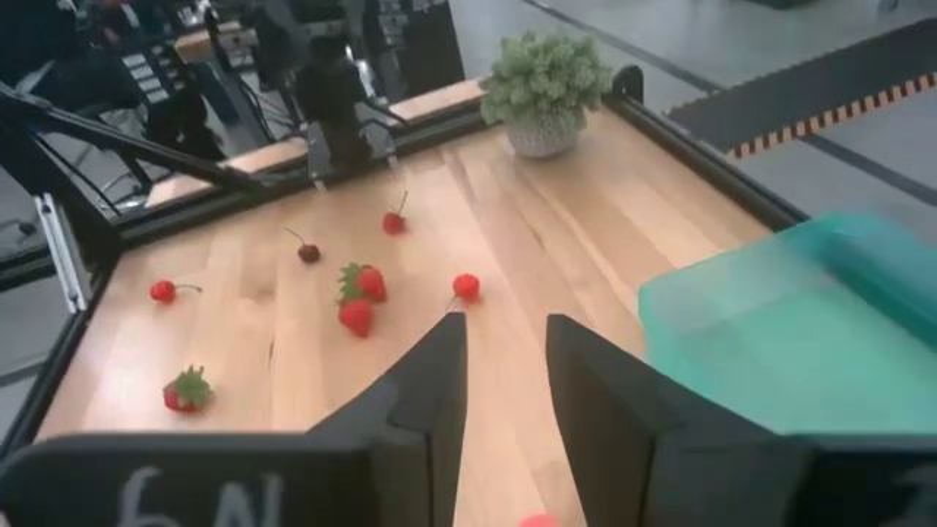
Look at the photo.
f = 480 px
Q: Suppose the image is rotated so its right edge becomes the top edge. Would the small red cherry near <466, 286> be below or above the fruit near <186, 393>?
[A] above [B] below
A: [A] above
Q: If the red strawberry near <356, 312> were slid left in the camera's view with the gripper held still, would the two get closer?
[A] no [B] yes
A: [A] no
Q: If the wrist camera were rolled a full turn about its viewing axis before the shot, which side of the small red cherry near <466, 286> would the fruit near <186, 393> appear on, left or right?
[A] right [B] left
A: [B] left
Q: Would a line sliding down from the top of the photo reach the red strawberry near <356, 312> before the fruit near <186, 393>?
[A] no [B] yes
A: [B] yes
